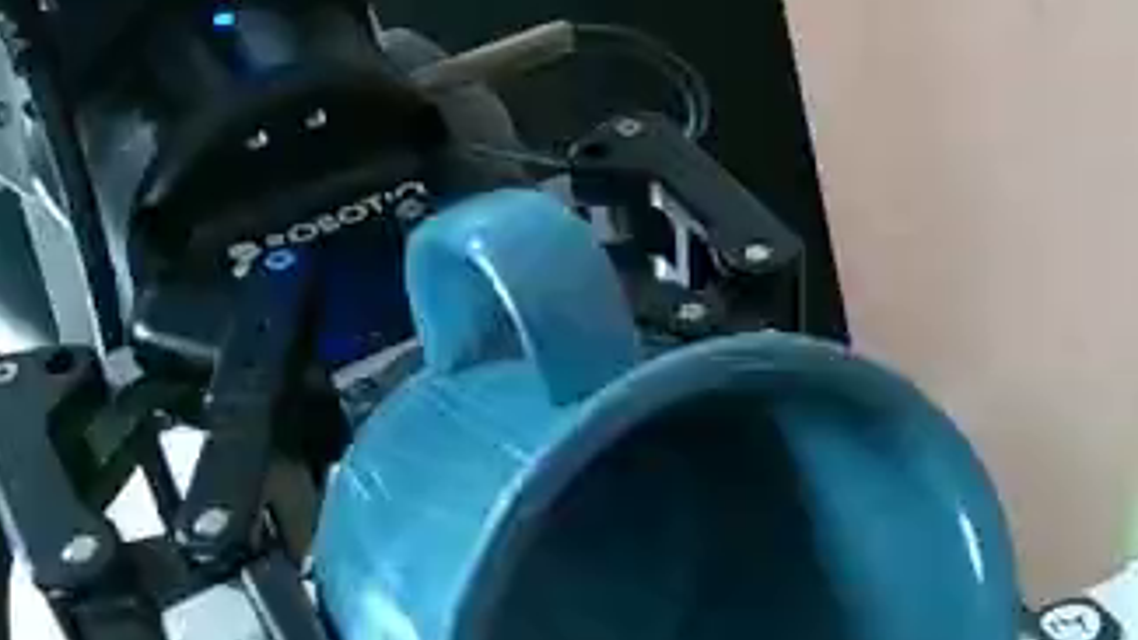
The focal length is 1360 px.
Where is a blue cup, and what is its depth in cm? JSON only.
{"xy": [747, 526], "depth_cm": 18.0}
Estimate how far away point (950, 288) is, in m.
1.188
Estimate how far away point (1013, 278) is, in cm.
106.5
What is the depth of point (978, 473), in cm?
15.4
